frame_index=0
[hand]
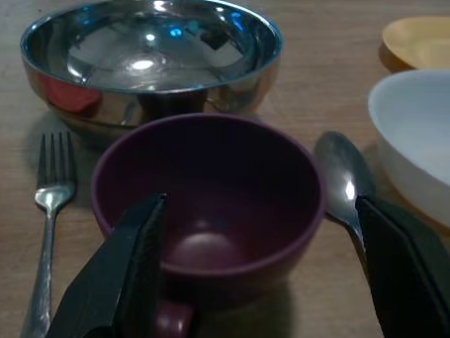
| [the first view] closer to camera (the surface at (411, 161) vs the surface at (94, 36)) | The surface at (411, 161). |
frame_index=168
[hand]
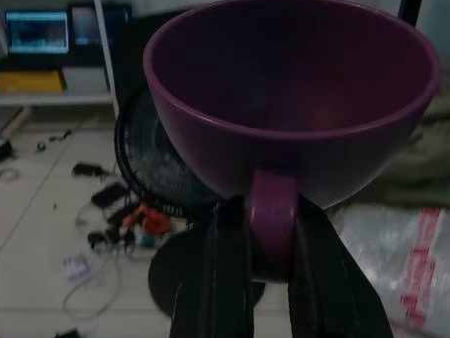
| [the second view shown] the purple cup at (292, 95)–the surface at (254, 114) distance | 1.8 centimeters. |
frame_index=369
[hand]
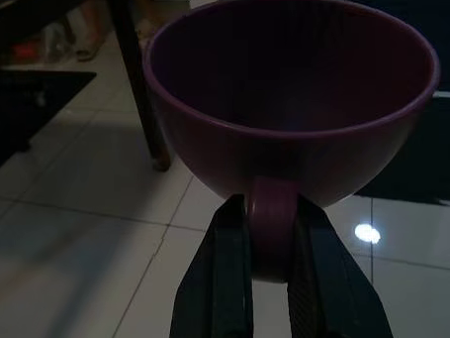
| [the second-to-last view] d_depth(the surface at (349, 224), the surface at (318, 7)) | 75.7 centimeters. |
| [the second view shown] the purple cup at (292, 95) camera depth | 16.7 centimeters. |
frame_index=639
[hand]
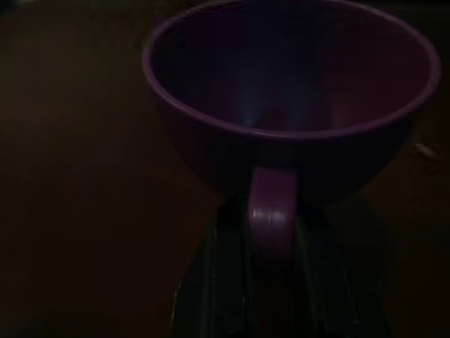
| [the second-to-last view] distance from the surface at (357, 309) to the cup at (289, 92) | 11.5 centimeters. |
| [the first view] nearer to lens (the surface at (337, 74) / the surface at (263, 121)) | The surface at (263, 121). |
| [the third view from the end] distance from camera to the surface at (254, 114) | 17.0 centimeters. |
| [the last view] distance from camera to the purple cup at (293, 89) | 17.1 centimeters. |
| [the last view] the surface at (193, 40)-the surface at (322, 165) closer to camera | The surface at (322, 165). |
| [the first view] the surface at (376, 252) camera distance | 9.5 centimeters. |
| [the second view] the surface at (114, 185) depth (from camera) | 134.5 centimeters. |
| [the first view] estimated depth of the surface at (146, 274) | 8.4 centimeters. |
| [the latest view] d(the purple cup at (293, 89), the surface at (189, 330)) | 12.4 centimeters. |
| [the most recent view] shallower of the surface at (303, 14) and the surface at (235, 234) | The surface at (235, 234). |
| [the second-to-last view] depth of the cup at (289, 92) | 17.0 centimeters. |
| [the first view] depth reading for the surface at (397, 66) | 40.7 centimeters. |
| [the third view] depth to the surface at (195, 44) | 14.5 centimeters. |
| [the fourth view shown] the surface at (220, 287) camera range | 7.3 centimeters. |
